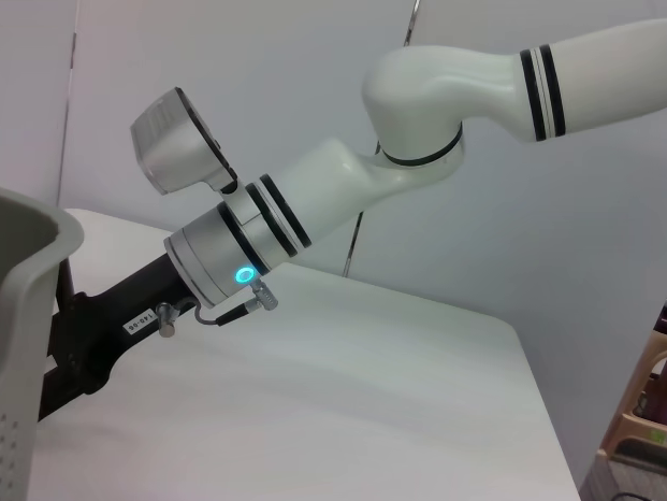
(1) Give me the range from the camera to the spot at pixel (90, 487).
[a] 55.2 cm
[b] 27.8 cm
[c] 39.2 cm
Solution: [c]
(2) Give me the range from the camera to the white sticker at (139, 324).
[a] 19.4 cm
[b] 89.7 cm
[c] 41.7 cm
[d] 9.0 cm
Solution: [c]
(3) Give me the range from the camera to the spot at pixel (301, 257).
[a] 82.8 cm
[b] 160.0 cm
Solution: [a]
